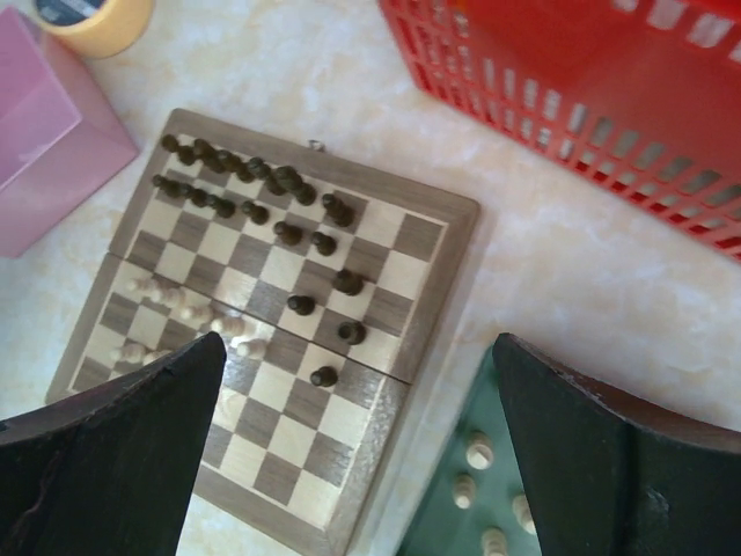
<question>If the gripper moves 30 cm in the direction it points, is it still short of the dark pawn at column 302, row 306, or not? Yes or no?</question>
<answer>no</answer>
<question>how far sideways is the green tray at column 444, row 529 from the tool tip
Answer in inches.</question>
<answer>right 2.3 in</answer>
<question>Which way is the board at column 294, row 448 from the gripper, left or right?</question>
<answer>left</answer>
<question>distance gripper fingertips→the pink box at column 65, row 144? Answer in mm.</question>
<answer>361 mm</answer>
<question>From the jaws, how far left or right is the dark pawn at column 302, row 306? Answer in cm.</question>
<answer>left 4.7 cm</answer>
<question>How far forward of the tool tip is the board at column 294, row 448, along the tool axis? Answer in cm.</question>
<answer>4.1 cm</answer>
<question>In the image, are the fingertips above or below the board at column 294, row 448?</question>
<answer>above</answer>
